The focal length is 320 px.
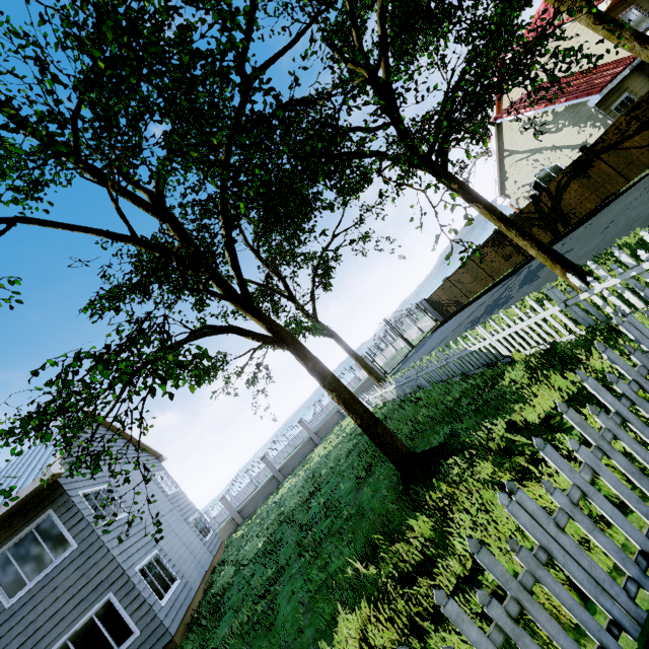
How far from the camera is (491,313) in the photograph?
1402 cm

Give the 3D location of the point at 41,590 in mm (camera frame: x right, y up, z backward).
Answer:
(-7888, -7408, -9031)

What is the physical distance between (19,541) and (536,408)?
1371 cm

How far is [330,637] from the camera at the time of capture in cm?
431

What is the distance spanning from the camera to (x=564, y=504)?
7.45ft

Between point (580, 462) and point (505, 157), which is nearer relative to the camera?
point (580, 462)

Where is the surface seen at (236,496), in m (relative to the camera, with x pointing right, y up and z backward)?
(-11.87, -23.26, -43.91)

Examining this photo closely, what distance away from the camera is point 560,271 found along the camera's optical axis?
7.26 m

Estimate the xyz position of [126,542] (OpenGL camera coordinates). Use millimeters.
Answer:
(-6458, -7085, -10570)

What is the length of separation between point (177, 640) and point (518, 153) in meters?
25.8

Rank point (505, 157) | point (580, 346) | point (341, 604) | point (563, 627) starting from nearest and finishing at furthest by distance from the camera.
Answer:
point (563, 627), point (341, 604), point (580, 346), point (505, 157)

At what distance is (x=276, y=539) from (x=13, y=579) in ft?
23.8

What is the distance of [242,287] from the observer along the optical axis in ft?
21.9

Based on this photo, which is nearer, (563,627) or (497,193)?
(563,627)

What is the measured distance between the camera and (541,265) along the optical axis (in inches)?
548

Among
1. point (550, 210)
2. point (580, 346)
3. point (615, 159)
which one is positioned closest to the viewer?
point (580, 346)

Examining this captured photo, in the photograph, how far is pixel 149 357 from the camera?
3.53 meters

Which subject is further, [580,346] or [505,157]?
[505,157]

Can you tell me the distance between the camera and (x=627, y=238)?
25.8 ft

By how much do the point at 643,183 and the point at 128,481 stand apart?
1792cm

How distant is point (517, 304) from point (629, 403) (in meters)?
9.11

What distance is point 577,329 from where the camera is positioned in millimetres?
5594

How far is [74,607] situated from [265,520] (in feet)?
22.4
